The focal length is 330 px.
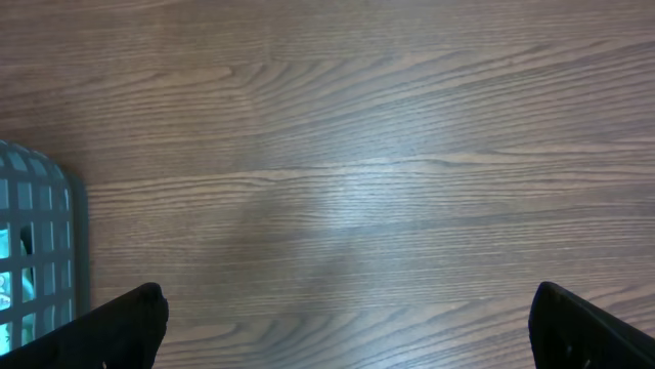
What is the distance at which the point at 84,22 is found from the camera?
384 mm

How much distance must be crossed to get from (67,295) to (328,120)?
12.14 inches

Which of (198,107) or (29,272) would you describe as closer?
(29,272)

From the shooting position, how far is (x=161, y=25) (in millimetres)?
385

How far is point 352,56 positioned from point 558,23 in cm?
24.9

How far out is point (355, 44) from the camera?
1.265 ft

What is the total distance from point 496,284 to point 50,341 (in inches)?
15.48

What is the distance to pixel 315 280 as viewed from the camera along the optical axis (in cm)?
36.3

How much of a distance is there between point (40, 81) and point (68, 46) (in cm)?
5.1

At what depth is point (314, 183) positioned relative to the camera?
37.1 cm

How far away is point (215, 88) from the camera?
0.379 meters

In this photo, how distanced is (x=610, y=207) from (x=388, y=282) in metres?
0.267

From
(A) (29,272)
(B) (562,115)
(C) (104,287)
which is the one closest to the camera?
(A) (29,272)

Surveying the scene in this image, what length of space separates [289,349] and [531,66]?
0.423 metres

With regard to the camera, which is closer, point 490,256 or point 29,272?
point 29,272

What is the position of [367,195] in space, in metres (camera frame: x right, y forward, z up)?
(0.044, 0.371, -0.011)

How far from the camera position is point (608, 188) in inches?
14.77

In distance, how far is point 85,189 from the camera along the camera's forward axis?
1.202 ft

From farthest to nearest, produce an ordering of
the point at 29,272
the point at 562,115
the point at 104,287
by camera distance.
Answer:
the point at 562,115, the point at 104,287, the point at 29,272

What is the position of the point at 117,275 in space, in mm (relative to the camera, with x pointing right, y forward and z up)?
(-231, 359, -98)

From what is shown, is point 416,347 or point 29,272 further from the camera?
point 416,347

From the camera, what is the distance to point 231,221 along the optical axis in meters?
0.366

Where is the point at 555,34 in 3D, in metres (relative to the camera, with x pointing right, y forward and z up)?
(0.268, 0.390, 0.179)
